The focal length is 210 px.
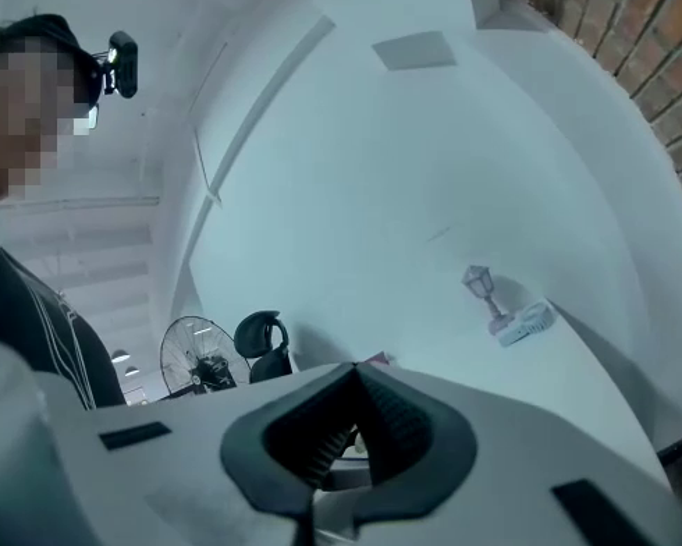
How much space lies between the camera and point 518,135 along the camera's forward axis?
359 mm

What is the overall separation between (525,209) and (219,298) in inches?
71.47

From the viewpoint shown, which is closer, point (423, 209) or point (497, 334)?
point (497, 334)

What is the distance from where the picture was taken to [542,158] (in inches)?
13.31

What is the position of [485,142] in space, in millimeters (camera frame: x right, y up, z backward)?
(378, 340, -418)

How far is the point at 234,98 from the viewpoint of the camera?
968 millimetres

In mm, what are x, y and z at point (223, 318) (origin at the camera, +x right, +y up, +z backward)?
(-903, -357, -1523)

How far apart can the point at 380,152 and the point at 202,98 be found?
176.7 cm

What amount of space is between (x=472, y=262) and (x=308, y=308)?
0.677m

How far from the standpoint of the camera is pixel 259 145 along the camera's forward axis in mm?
952

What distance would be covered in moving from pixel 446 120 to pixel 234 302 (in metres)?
1.493

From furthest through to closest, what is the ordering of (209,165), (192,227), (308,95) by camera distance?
(192,227)
(209,165)
(308,95)

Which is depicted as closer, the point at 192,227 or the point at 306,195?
the point at 306,195

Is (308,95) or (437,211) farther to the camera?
(308,95)

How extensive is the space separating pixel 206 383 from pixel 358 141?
154.5 cm

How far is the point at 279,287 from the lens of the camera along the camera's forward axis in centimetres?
102.4

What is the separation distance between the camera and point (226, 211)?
123.5 centimetres

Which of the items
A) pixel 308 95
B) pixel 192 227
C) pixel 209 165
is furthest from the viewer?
pixel 192 227

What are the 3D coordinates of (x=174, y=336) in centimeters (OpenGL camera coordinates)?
(-107.4, -42.5, -117.1)

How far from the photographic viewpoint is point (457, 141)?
462mm

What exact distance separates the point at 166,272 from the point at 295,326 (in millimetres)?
2609

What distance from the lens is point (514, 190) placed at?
40.5 cm

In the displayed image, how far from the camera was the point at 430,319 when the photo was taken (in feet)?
2.026
